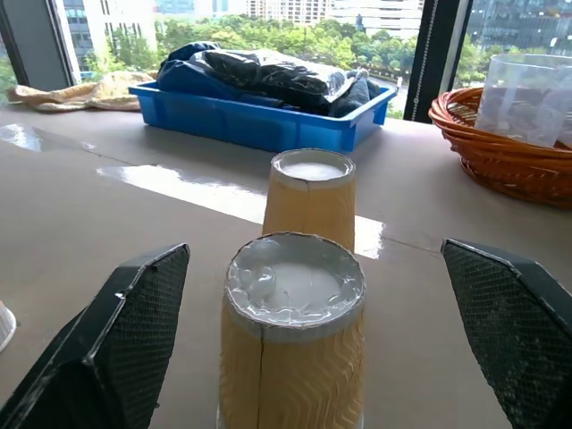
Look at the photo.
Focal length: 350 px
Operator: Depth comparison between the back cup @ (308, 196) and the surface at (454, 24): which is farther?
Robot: The surface at (454, 24)
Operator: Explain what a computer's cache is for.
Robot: A cache keeps frequently used data close at hand so the computer can get to it faster.
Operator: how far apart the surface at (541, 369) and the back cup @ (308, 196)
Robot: 13.8 cm
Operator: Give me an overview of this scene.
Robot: Two wood-patterned cylindrical objects with pale tops stand one behind the other on a light-coloured surface, with dark gripper fingers on either side. Behind them are a blue bin holding dark items and a reddish-brown woven basket with clear plastic containers. Large windows at the back look out on trees and buildings.
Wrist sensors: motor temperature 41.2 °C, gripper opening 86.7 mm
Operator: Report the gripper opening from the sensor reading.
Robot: The gripper opening reads 86.7 mm.
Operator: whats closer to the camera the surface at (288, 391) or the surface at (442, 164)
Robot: The surface at (288, 391)
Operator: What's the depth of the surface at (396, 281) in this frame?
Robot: 24.5 cm
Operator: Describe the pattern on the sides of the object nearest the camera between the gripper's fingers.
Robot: Its sides have a light brown wood-grain pattern.
